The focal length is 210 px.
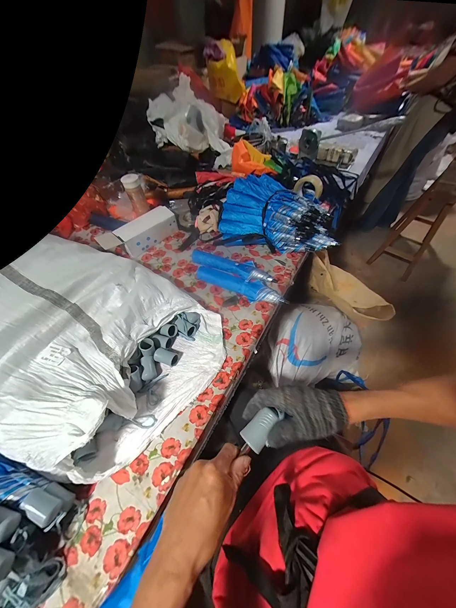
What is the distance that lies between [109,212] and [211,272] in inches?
24.67

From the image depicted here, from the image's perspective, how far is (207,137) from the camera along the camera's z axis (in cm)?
95.2

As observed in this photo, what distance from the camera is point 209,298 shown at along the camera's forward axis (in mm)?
710

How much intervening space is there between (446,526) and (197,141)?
1241mm

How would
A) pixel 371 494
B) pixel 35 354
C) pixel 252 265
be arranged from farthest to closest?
pixel 252 265 > pixel 35 354 > pixel 371 494

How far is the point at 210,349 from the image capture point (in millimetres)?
601

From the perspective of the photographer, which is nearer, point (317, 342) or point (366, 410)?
point (366, 410)

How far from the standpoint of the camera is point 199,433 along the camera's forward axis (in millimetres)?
488

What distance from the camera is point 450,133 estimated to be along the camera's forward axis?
54.33 inches

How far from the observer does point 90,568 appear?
1.238 ft

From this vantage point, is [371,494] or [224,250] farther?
[224,250]

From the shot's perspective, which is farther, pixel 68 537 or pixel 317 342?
pixel 317 342

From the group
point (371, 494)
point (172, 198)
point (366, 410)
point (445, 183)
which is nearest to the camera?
point (366, 410)

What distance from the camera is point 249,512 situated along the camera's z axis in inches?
15.76

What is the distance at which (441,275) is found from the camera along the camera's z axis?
62.88 inches

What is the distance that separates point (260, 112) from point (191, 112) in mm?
535

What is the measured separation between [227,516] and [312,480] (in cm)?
21.0

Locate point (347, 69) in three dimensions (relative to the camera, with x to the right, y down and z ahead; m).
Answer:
(0.619, -1.221, 1.095)

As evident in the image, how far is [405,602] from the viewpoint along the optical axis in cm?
18.6

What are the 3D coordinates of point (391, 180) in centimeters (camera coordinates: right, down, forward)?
(130.1, -98.4, 168.1)

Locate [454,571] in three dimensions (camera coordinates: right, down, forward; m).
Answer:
(0.199, 0.235, 0.185)

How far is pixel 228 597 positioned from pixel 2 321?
0.695 meters

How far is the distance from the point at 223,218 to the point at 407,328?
1.445 meters
